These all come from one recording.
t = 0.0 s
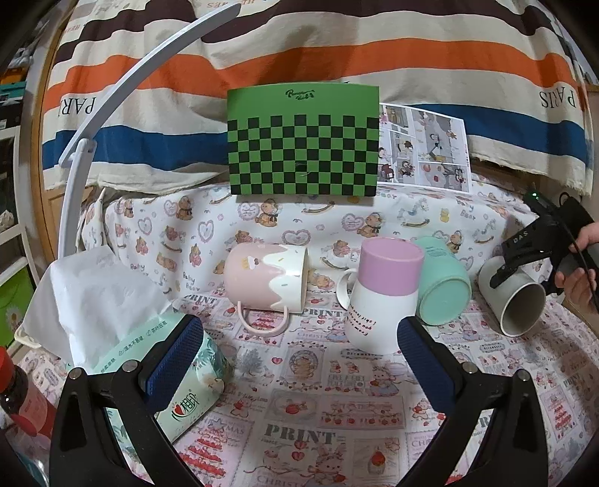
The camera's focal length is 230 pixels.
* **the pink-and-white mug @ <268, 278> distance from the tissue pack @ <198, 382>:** 13.2 cm.
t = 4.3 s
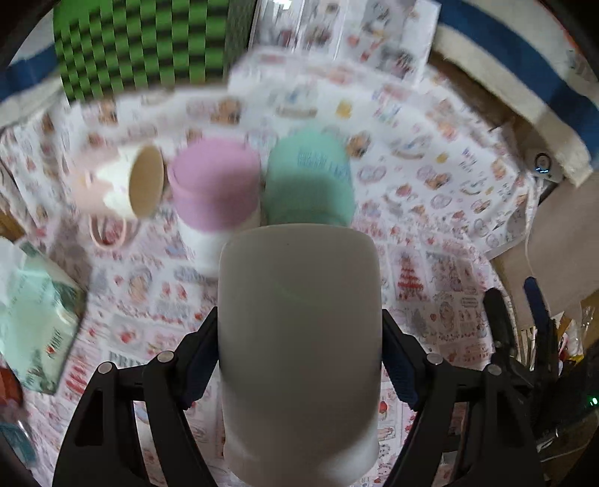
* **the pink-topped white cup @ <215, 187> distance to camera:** 12.9 cm.
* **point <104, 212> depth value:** 17.2 cm.
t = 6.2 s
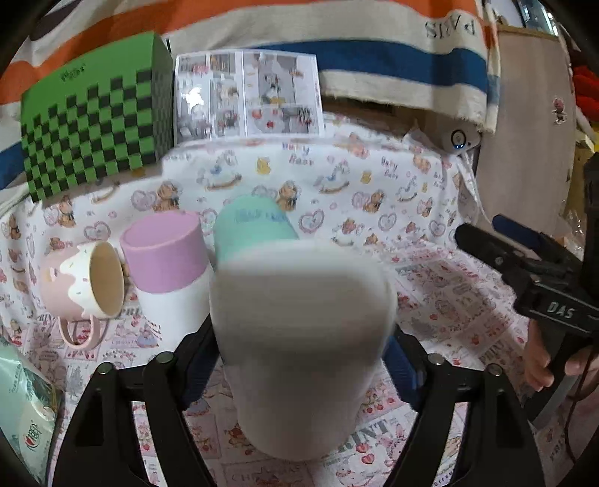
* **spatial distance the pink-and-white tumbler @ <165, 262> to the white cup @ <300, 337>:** 10.5 cm.
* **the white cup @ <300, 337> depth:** 7.2 cm.
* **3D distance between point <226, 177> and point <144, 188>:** 8.9 cm.
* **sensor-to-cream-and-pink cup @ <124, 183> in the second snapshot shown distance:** 15.9 cm.
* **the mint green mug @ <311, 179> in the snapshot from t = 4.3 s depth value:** 18.2 cm.
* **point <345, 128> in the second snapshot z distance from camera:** 19.9 cm.
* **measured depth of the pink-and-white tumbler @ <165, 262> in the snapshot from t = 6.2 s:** 12.9 cm.
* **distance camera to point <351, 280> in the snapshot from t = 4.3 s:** 8.6 cm.
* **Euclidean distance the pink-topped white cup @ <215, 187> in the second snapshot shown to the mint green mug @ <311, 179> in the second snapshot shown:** 8.3 cm.
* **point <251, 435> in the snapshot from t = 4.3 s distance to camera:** 6.8 cm.
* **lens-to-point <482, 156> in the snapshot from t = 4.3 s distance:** 20.5 cm.
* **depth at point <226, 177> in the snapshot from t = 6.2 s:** 22.3 cm.
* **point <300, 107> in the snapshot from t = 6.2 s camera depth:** 31.0 cm.
